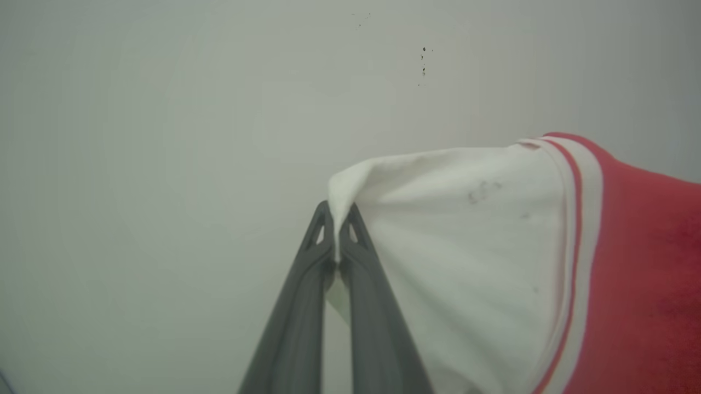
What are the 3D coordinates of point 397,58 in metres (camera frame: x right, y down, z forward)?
(0.077, -0.204, 0.419)

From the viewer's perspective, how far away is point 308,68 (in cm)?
42.3

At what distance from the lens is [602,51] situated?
40.7 cm

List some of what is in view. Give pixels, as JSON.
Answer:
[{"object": "wall", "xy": [164, 109]}]

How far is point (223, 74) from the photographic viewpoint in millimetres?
413

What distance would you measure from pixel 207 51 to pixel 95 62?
0.17 metres

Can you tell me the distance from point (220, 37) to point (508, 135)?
464 mm

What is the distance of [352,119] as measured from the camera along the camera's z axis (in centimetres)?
44.8

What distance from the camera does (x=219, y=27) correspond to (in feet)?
1.29

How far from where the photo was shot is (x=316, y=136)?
17.84 inches

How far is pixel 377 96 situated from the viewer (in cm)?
43.9

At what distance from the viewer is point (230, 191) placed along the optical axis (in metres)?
0.46

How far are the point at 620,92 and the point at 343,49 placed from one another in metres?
0.47

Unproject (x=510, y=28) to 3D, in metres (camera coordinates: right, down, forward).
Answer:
(0.248, -0.246, 0.399)

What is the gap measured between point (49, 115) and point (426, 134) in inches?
21.95
